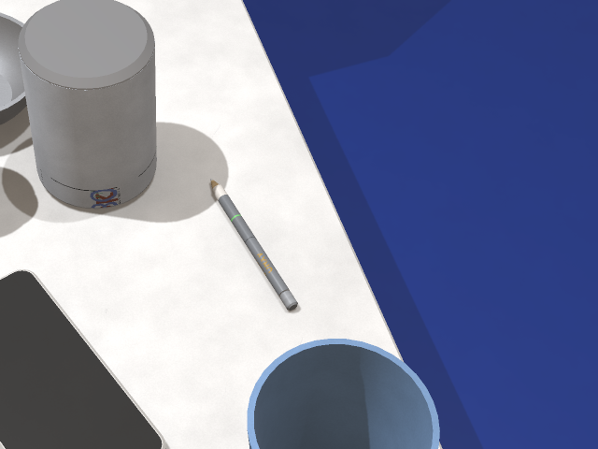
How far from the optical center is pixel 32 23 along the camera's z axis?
57.0 centimetres

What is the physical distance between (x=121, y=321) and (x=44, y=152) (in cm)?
10.9

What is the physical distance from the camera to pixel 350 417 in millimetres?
505

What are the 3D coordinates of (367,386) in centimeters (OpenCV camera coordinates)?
(3.2, 7.6, 48.5)

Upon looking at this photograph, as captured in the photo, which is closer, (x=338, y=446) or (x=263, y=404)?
(x=263, y=404)

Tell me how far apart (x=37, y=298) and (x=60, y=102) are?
11.1 cm

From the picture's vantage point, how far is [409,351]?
52.88 inches

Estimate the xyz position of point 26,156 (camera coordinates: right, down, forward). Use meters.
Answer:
(-0.172, -0.043, 0.655)

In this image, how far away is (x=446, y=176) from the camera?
5.040 ft

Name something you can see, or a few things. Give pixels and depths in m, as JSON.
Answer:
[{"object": "can", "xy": [91, 100], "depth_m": 0.557}]

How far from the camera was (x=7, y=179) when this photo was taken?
2.106 ft

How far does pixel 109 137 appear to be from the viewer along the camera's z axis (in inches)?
22.96

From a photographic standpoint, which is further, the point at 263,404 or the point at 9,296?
the point at 9,296

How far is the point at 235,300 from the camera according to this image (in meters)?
0.603

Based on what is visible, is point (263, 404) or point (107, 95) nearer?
point (263, 404)

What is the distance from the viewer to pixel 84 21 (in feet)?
1.888

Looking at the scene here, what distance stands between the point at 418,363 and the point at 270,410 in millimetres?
878

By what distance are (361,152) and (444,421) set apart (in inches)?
17.59
